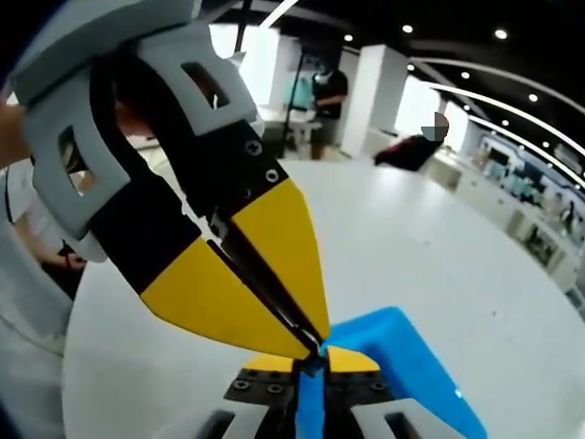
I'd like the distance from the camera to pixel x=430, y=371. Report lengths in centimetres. Approximately 12.3 cm.
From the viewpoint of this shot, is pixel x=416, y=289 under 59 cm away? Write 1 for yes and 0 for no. 1
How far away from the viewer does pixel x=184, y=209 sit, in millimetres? Approximately 376 mm.
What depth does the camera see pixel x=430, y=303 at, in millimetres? Approximately 254 mm.
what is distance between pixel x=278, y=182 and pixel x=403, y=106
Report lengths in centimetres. Approximately 484.9 cm.
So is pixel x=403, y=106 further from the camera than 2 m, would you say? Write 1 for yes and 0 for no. 1
